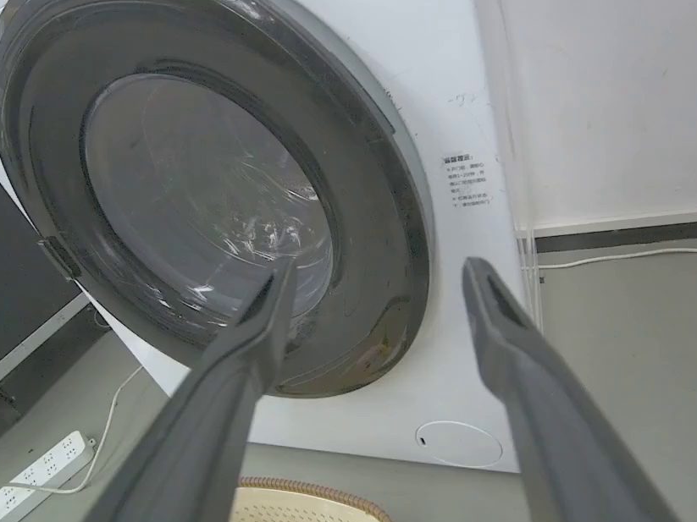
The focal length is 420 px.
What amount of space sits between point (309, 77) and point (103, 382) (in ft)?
3.820

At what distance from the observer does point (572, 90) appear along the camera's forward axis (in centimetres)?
72.0

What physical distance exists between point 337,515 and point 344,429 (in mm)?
123

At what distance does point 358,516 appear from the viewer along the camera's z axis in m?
0.492

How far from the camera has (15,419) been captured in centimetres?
113.5

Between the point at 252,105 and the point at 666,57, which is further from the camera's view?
the point at 666,57

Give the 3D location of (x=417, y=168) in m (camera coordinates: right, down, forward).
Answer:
(0.053, -0.071, 0.313)

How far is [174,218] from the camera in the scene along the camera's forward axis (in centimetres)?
53.2

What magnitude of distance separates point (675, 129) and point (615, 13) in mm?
239

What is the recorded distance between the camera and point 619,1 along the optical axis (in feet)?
2.038

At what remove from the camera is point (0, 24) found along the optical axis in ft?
1.202

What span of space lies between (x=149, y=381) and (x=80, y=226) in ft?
2.247

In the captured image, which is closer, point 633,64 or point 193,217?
point 193,217

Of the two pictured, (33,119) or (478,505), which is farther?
(478,505)

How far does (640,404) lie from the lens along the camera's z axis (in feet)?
1.971

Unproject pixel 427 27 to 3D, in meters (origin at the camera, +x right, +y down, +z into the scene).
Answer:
(0.053, -0.157, 0.270)

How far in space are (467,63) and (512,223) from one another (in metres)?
0.133

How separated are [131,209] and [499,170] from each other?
43.8 cm

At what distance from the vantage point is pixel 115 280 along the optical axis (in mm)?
543

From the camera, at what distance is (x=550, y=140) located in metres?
0.783

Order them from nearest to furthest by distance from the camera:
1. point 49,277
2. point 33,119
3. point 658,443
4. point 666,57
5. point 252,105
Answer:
point 252,105, point 33,119, point 658,443, point 666,57, point 49,277

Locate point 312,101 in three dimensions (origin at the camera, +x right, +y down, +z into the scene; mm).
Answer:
(-25, -113, 290)

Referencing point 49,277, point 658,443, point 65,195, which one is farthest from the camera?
point 49,277
